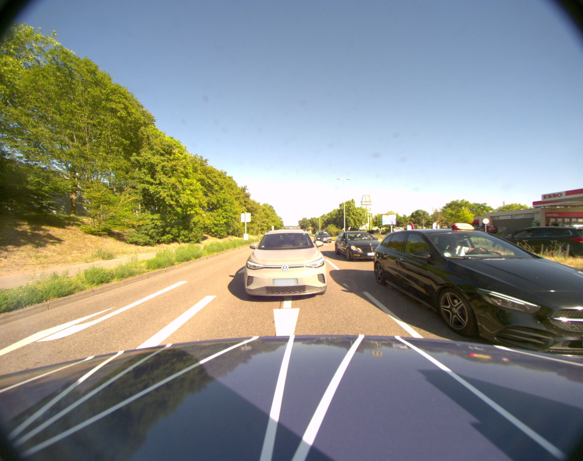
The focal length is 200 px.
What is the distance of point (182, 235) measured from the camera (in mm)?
19132

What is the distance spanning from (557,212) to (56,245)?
2434 inches

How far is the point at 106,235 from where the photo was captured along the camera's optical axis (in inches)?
512

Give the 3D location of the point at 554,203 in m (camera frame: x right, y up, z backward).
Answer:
(41.41, 4.66, -32.39)

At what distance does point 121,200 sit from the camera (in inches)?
635

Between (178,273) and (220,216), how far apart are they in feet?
67.3

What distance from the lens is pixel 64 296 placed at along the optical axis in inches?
193

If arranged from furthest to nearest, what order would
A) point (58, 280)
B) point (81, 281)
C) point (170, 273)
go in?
point (170, 273) → point (58, 280) → point (81, 281)

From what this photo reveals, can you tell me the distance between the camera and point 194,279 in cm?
786

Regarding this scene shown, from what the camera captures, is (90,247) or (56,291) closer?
(56,291)

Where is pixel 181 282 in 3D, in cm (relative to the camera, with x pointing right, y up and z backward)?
(-400, -177, -738)

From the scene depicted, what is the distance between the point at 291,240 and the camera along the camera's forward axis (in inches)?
227

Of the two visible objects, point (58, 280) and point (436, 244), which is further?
point (58, 280)

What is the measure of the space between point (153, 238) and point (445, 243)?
61.1ft

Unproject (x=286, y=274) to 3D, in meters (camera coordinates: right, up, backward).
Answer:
(-0.11, -0.83, -4.10)

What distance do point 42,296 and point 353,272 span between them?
28.9 feet

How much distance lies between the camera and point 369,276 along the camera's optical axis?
24.1 ft

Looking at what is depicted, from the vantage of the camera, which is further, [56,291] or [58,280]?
[58,280]

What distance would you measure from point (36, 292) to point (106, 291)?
4.99 ft

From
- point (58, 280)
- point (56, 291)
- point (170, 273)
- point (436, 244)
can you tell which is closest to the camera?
point (436, 244)

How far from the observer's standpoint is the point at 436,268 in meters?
3.44

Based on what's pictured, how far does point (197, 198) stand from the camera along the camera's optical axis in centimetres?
1990

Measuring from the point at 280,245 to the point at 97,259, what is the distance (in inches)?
424
